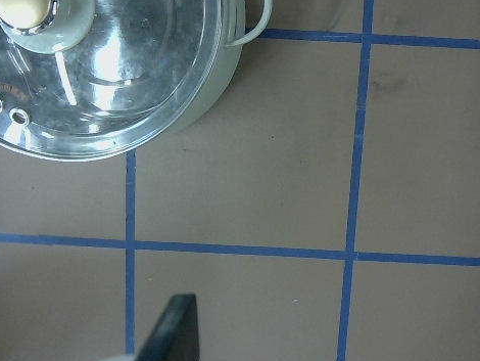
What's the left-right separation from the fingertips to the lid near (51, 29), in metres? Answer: Left 0.179 m
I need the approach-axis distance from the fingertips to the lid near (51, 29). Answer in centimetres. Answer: Roughly 16.4 cm
